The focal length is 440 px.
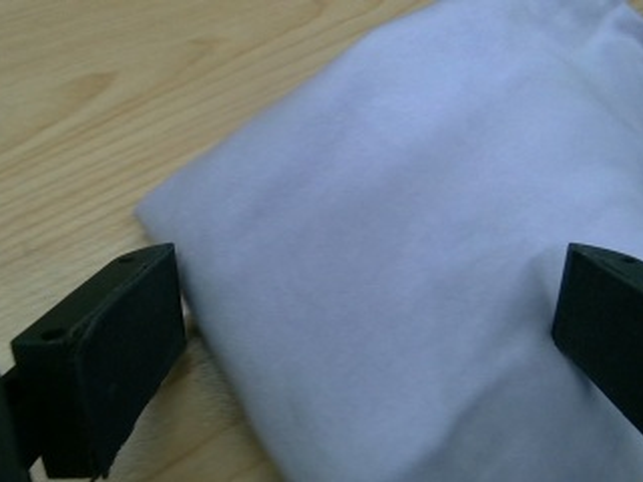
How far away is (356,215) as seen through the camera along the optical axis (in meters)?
0.10

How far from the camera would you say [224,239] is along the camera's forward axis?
0.10 meters

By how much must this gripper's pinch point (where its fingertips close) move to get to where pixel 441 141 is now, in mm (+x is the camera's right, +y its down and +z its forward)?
(21, -33, 3)

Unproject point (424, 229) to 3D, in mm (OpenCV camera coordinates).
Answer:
(24, -3, 100)

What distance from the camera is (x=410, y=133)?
116 millimetres

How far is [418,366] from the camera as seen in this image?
0.289 ft

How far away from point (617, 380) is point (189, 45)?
151 mm

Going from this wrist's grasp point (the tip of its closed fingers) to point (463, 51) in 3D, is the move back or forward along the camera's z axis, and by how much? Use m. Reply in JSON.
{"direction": "forward", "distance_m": 0.029}

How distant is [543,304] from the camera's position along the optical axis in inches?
3.72

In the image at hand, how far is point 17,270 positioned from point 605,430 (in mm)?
134

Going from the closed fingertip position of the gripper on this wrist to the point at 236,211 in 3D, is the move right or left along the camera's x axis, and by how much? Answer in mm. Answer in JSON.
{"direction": "left", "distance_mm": 30}

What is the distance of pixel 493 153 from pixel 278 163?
0.06 meters

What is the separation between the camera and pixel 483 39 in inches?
5.77

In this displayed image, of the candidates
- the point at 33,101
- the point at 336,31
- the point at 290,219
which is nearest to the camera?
the point at 290,219

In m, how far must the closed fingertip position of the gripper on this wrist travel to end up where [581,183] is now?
0.06

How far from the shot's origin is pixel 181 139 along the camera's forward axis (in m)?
0.13

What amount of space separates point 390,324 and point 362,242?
0.063 ft

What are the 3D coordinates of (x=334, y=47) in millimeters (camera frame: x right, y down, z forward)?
(5, -69, 155)

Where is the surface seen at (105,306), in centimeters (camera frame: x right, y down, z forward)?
(-3.3, 1.0, 6.6)

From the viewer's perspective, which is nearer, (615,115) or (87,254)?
(87,254)

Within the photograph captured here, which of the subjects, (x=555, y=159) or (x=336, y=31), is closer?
(x=555, y=159)

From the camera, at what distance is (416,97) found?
0.12 metres

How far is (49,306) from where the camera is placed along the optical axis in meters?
0.10

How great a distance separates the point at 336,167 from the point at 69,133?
0.08 metres

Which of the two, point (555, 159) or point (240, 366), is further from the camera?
point (555, 159)

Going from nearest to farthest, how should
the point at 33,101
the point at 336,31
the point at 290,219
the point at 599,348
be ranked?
the point at 599,348
the point at 290,219
the point at 33,101
the point at 336,31
